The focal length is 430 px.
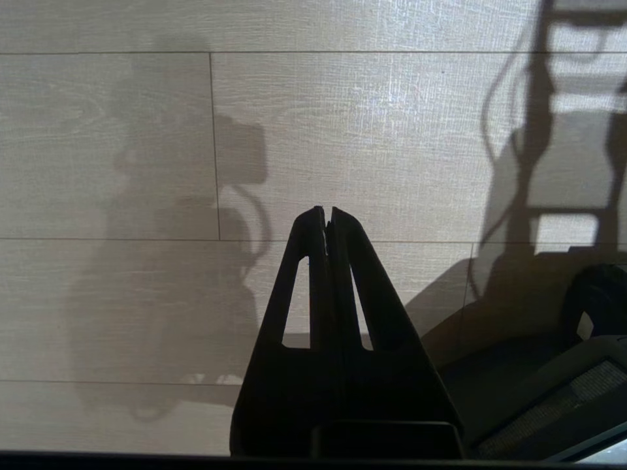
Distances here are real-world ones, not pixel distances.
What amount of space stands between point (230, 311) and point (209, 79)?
0.261 meters

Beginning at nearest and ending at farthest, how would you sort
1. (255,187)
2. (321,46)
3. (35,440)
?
1. (321,46)
2. (255,187)
3. (35,440)

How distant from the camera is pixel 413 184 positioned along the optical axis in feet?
1.515

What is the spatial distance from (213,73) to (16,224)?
287mm

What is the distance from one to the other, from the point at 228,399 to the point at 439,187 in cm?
37.0

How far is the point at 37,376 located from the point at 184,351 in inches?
8.00

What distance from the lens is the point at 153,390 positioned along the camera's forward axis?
0.539m

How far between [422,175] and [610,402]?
25.7cm

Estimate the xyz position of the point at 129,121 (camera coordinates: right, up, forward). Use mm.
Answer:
(-191, 119, 432)

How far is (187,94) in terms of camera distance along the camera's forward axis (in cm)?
42.5

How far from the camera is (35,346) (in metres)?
0.517

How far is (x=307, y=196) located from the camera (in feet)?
1.518

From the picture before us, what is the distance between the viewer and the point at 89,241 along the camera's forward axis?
1.551ft

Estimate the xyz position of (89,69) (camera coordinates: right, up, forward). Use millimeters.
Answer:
(-225, 167, 414)

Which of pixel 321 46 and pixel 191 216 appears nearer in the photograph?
pixel 321 46

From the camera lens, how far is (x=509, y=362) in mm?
473

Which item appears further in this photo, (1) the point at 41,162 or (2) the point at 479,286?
(2) the point at 479,286

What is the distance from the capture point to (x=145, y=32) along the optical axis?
1.330 feet

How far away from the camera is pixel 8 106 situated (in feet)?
1.387

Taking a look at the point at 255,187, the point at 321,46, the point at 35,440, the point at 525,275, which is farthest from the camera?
the point at 35,440

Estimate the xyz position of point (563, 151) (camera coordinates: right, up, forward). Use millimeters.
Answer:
(260, 87, 455)

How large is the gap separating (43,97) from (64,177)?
0.273ft
